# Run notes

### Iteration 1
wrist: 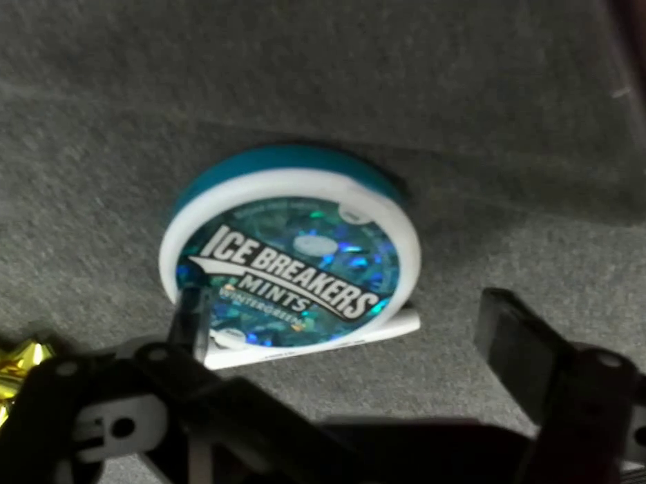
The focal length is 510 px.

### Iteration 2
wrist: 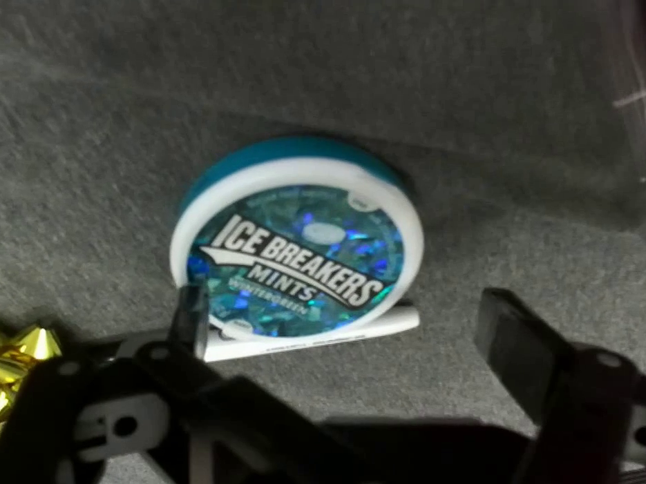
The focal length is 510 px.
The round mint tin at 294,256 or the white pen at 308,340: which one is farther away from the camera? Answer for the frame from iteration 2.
The white pen

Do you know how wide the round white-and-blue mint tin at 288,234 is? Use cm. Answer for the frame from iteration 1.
Around 7.6 cm

